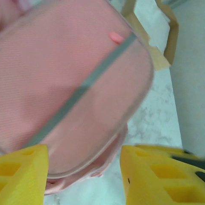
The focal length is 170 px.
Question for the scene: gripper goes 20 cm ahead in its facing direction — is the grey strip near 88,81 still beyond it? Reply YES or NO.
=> NO
